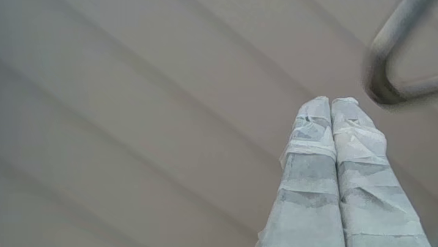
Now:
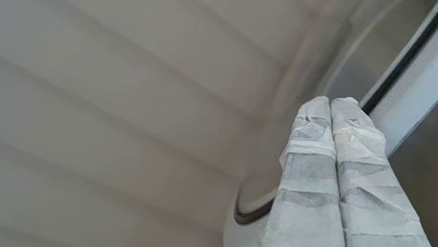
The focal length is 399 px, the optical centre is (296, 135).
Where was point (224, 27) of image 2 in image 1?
[415, 185]
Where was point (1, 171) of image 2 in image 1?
out of view
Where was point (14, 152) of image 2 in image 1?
out of view
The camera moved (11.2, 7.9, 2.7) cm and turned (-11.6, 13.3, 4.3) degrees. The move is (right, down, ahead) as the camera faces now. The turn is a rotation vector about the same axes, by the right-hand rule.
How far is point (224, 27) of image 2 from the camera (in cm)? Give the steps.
In image 1: (415, 185)
Lens distortion: small
Without the rotation = (415, 185) rotated by (11.6, -13.3, -4.3) degrees = (319, 98)
Shift in x = 319 − 224 = 95 px
Pixels from centre = 319 − 296 = 23 px
Depth = (focal length × move right − pixels from centre × move ahead) / shift = (399 × 11.2 − 23 × 2.7) / 95 = (4468.8 − 62.1) / 95 = 4406.7 / 95 = 46.4 cm
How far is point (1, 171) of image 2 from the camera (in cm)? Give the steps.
In image 1: out of view, so can't triangulate
Depth by eye ≈ 39.8 cm
